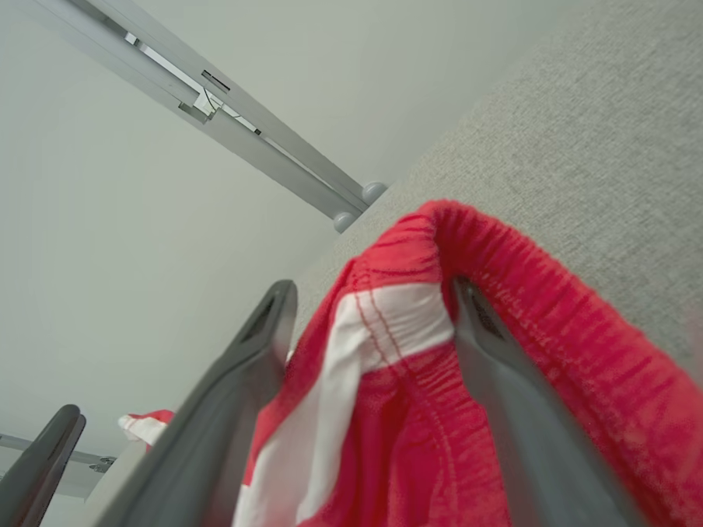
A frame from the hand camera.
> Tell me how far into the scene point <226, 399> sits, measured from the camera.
7.2 centimetres.
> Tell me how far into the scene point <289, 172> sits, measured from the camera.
56.3 centimetres.
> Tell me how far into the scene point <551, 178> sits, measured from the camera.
16.3 centimetres.
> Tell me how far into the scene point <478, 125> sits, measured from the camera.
23.7 centimetres.
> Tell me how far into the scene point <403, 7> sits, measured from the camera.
44.3 centimetres.
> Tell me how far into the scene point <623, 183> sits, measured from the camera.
13.7 centimetres.
